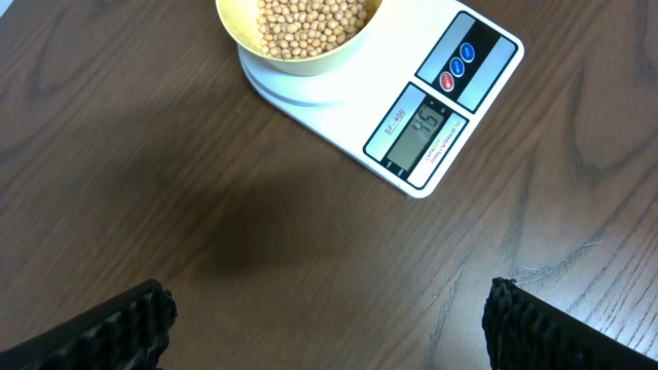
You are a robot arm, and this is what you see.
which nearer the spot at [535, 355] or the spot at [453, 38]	The spot at [535, 355].
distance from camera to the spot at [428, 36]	10.4 inches.
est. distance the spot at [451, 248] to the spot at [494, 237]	1.3 inches.
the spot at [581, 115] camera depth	10.1 inches.
